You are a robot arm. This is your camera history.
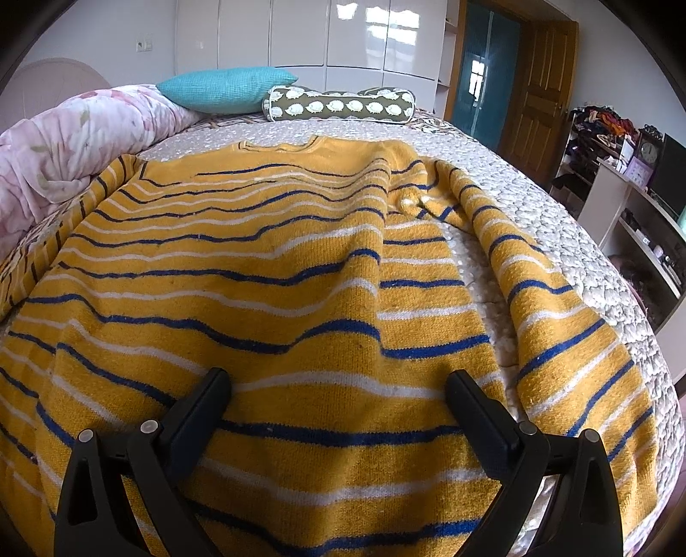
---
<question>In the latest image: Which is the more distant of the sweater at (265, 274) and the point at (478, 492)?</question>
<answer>the sweater at (265, 274)</answer>
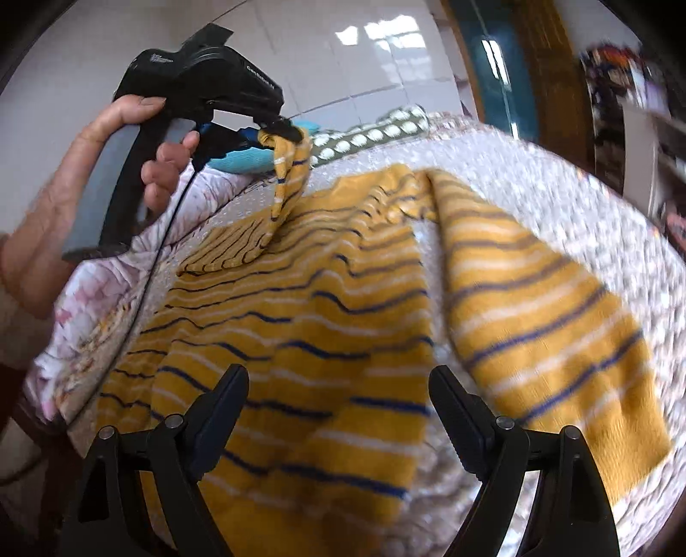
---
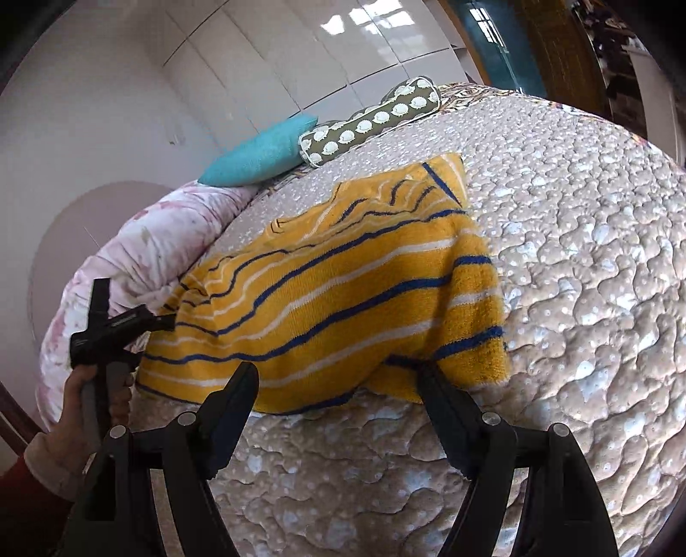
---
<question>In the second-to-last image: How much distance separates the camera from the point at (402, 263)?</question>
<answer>9.3 inches</answer>
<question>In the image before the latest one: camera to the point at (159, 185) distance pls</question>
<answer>5.1 inches</answer>
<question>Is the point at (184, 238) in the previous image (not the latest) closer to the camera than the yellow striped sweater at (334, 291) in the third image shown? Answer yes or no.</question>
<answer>no</answer>
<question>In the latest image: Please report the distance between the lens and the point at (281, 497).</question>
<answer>4.2 inches</answer>
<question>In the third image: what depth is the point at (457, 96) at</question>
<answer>23.2 inches</answer>
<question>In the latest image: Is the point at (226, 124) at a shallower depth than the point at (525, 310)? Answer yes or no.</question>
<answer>no</answer>
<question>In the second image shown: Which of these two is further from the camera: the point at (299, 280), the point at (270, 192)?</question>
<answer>the point at (270, 192)</answer>
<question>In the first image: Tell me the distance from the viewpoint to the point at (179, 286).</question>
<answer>5.5 inches</answer>
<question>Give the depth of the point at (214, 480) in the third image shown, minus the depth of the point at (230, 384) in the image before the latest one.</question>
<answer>1.6 inches</answer>
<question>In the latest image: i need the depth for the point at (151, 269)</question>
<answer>21.9 inches</answer>
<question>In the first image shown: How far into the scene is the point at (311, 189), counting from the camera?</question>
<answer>8.3 inches</answer>
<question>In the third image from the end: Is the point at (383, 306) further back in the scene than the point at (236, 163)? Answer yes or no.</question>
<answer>no</answer>
